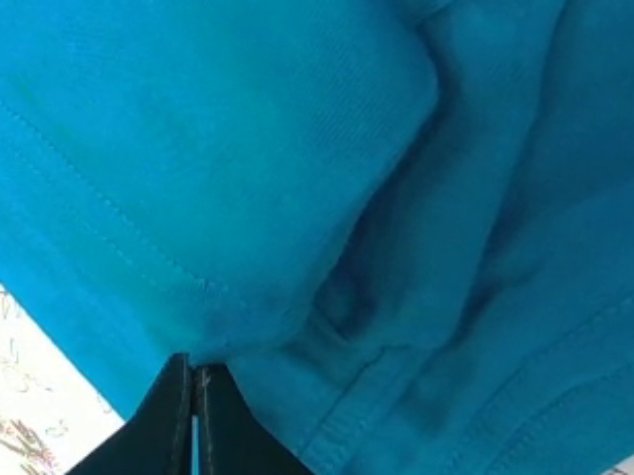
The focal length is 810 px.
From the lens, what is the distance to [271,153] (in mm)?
128

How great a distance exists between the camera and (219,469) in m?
0.09

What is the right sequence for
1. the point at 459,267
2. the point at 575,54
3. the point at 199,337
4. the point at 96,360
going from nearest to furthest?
the point at 575,54, the point at 459,267, the point at 199,337, the point at 96,360

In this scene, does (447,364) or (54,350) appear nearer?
(447,364)

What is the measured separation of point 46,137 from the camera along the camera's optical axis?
0.506ft

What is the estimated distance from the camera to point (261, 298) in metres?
0.15

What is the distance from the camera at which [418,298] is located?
0.14 m

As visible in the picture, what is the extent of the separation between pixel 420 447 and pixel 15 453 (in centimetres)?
13.9

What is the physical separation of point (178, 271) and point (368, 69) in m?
0.06

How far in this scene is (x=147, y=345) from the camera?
0.17 m

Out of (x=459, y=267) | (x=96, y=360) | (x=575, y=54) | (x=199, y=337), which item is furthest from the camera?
(x=96, y=360)

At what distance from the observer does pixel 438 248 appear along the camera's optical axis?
130mm

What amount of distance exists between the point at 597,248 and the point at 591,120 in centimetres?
1.9

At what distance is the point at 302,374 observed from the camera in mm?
161

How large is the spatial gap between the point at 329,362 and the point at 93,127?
63 mm

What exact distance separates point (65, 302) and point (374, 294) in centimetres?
7.5

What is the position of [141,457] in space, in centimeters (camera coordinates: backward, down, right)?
(-9.2, 2.6, -2.0)

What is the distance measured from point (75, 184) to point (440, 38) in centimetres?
7.9

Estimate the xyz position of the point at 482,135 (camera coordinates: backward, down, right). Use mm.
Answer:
(-118, -14, 23)

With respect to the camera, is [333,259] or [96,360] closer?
[333,259]

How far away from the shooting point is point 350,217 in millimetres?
131

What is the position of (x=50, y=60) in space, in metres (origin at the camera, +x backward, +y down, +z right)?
(-0.142, -0.032, -0.048)

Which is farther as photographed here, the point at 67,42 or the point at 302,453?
the point at 302,453
